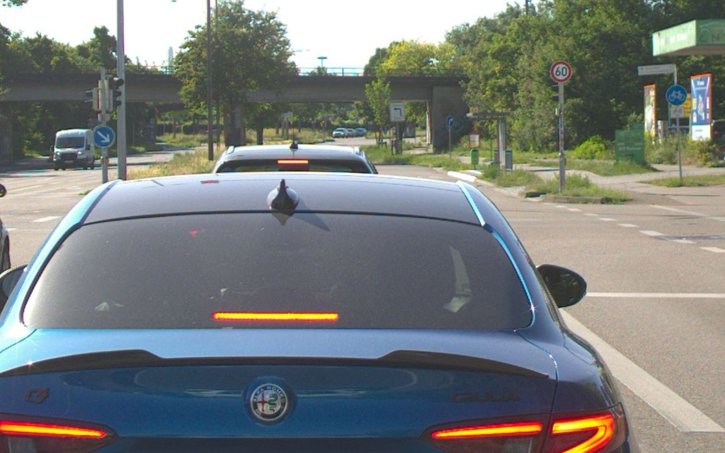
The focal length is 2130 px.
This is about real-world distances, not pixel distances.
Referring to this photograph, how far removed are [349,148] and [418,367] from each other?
1157 cm

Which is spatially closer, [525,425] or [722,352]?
[525,425]

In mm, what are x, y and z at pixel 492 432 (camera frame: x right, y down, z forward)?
(279, 441, 4597)

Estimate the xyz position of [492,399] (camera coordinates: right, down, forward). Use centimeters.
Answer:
(28, 37, 460)

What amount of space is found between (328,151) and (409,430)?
11.3 metres

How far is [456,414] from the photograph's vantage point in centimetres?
460

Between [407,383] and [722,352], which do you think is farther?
[722,352]

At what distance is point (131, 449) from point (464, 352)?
0.84 metres

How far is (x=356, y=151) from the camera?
52.3 feet

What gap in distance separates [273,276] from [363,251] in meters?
0.40

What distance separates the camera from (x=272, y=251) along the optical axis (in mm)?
4777

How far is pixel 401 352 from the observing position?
4.88 m

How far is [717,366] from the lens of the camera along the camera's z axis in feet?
48.6

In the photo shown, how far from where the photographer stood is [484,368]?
480 cm

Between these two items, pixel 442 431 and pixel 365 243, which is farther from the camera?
pixel 365 243

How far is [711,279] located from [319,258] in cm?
1891

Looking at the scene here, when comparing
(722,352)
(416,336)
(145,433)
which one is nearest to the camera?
(145,433)

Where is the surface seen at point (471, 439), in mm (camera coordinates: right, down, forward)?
(235, 456, 4614)

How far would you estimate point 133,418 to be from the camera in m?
4.59

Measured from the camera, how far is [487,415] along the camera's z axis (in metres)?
4.63

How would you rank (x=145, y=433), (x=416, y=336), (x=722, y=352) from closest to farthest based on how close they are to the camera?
(x=145, y=433), (x=416, y=336), (x=722, y=352)

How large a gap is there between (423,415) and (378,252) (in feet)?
2.34

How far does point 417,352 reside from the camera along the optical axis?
491cm
